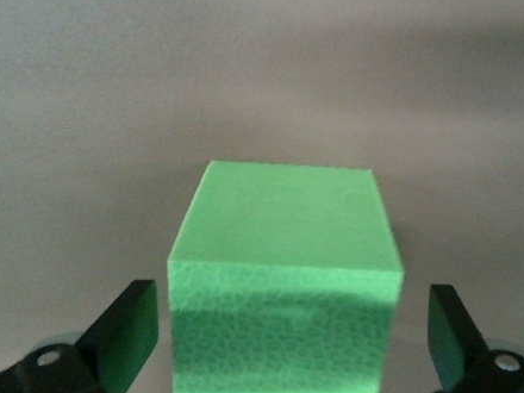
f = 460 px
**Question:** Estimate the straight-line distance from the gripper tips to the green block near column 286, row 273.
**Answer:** Approx. 5.6 cm

